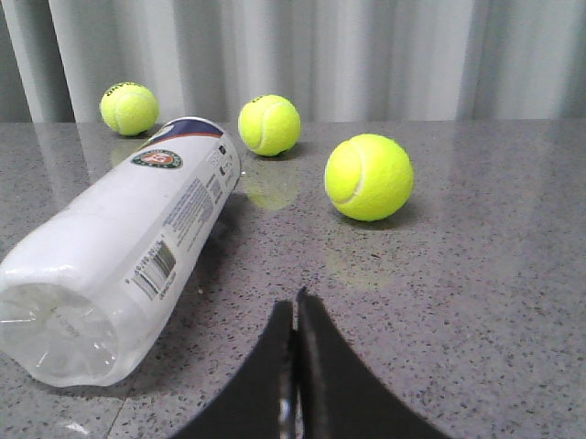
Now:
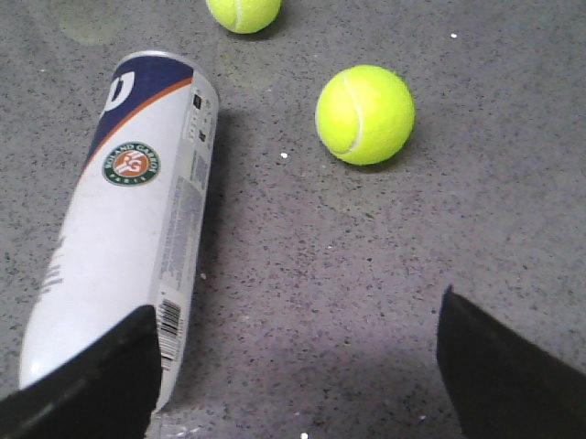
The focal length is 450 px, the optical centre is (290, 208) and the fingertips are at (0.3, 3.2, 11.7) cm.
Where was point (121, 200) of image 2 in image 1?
[141, 172]
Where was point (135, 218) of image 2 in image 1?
[151, 183]
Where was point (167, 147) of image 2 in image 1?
[190, 158]
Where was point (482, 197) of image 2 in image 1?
[487, 246]
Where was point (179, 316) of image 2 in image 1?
[172, 267]
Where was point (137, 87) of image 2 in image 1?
[175, 129]
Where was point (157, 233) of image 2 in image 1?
[169, 197]
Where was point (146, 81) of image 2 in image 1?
[182, 127]
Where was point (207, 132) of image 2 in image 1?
[227, 173]
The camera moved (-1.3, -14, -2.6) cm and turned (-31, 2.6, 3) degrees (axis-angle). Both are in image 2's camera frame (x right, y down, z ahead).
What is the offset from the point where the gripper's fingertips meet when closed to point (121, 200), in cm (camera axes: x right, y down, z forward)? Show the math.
Same point in image 1: (141, 172)
Lens distortion: small
With the camera's turn undone = (141, 172) rotated by (31, -2.6, -3) degrees = (72, -106)
Shift in y = -106 - 200 = -306 px
Pixels from centre = -106 - 208 = -314 px
Depth = (focal length × move down - pixels from centre × move ahead) / shift = (450 × (-14) - (-314) × (-2.6)) / (-306) = (-6300 - 816.4) / (-306) = -7116.4 / (-306) = 23.3 cm
Right of the camera = (x - centre x) × depth / focal length = (121 - 290) × 23.3 / 450 = -8.8 cm
Down from the camera = (y - centre y) × depth / focal length = (200 - 208) × 23.3 / 450 = -0.4 cm
From the fingertips = (right, down, depth) - fingertips = (-8.8, -0.4, 23.3) - (0.3, 3.2, 11.7) = (-9.1, -3.6, 11.6) cm
Between the fingers? no
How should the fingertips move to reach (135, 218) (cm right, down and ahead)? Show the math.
Same point in image 1: (151, 183)
Lens distortion: small
With the camera's turn undone = (151, 183) rotated by (31, -2.6, -3) degrees = (88, -90)
Shift in y = -90 - 218 = -308 px
Pixels from centre = -90 - 208 = -298 px
Depth = (focal length × move down - pixels from centre × move ahead) / shift = (450 × (-14) - (-298) × (-2.6)) / (-308) = (-6300 - 774.8) / (-308) = -7074.8 / (-308) = 23.0 cm
Right of the camera = (x - centre x) × depth / focal length = (135 - 290) × 23.0 / 450 = -7.9 cm
Down from the camera = (y - centre y) × depth / focal length = (218 - 208) × 23.0 / 450 = 0.5 cm
From the fingertips = (right, down, depth) - fingertips = (-7.9, 0.5, 23.0) - (0.3, 3.2, 11.7) = (-8.2, -2.7, 11.3) cm
Between the fingers? no
